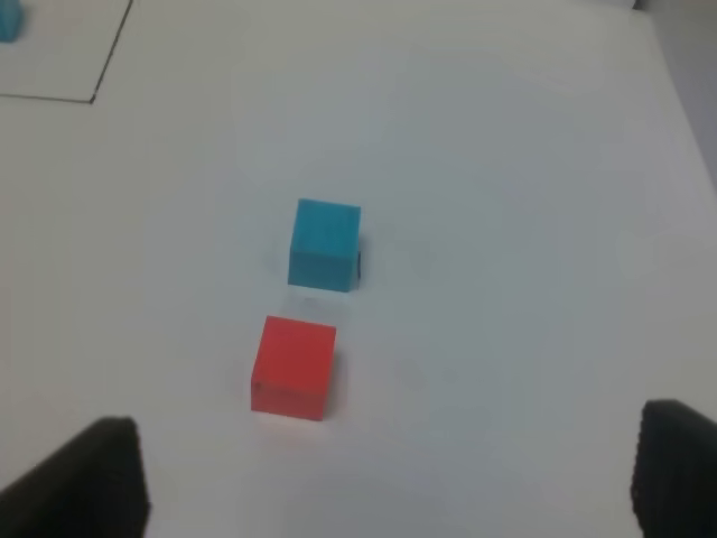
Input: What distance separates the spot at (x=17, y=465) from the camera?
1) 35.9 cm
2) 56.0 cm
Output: 1
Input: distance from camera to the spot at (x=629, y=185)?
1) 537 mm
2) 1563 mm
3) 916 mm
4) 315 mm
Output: 1
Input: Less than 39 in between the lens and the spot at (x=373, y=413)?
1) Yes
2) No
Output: 1
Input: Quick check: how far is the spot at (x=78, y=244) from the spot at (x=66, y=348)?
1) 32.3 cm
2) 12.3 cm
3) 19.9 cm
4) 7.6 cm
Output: 4
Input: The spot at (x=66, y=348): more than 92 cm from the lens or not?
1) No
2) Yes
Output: 1
